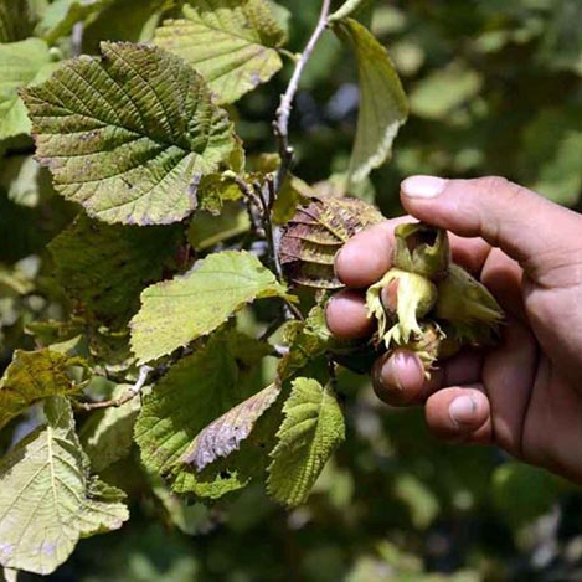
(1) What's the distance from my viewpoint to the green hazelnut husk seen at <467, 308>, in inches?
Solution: 23.9
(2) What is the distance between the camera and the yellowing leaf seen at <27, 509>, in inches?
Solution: 23.5
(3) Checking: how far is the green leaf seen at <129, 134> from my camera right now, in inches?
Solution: 24.4
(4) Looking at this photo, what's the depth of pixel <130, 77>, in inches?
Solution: 24.0
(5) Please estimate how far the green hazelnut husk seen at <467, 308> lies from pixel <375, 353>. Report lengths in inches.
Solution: 1.5
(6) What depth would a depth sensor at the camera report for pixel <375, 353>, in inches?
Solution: 24.5
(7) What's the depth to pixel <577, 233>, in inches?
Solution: 23.8
